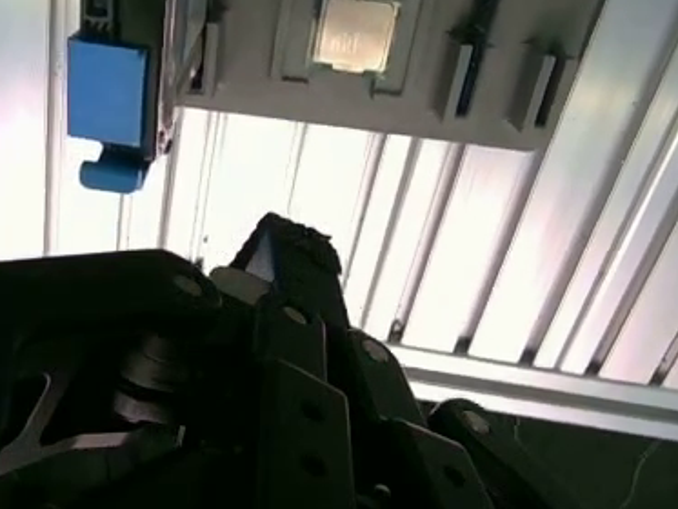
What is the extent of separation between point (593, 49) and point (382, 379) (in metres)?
0.284

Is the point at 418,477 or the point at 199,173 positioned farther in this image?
the point at 199,173

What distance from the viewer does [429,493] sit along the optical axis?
3.55 inches

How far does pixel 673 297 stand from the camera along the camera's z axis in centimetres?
42.4

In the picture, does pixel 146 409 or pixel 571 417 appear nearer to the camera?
pixel 146 409

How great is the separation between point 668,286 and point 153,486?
39.7 centimetres

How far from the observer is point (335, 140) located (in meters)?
0.369

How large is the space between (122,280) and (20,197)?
30.3 cm

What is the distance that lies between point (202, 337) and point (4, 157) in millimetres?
301

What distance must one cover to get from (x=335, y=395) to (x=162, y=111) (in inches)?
5.05

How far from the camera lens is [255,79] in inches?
13.43

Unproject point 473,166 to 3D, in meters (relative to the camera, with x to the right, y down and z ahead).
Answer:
(0.067, -0.044, 0.380)

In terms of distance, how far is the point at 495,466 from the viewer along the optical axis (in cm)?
11.4

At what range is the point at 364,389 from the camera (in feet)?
0.382

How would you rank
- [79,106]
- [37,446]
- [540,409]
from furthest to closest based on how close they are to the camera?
[540,409] > [79,106] > [37,446]

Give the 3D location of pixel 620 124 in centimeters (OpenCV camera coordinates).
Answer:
(13.6, -6.2, 37.6)

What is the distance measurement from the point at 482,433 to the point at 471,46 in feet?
0.768

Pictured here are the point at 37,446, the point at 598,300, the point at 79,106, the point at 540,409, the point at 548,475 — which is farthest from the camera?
the point at 540,409

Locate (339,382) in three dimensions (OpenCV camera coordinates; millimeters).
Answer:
(0, 22, 122)

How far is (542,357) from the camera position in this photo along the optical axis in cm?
43.6

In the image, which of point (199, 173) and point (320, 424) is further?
point (199, 173)

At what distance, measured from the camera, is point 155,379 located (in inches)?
4.09

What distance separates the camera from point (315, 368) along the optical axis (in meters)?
0.111
